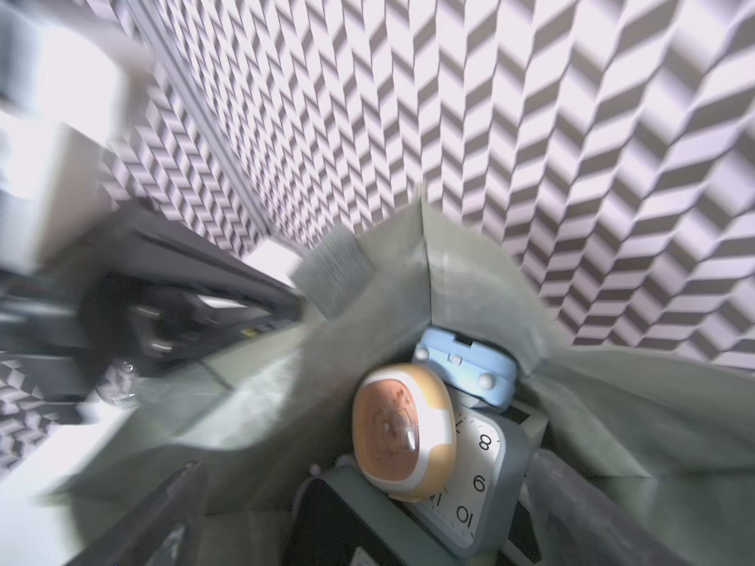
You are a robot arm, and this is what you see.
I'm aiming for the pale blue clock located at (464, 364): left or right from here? right
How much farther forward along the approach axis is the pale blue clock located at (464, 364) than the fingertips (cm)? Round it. 9cm
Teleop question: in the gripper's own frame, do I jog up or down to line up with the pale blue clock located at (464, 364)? down
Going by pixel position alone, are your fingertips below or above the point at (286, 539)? above
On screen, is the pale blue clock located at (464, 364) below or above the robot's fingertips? above
